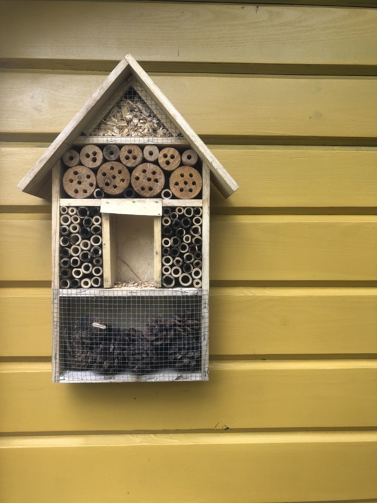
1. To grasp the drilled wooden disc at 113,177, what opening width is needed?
1.9 inches
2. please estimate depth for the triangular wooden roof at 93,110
21.3 inches
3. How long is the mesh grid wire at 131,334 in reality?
8.9 inches
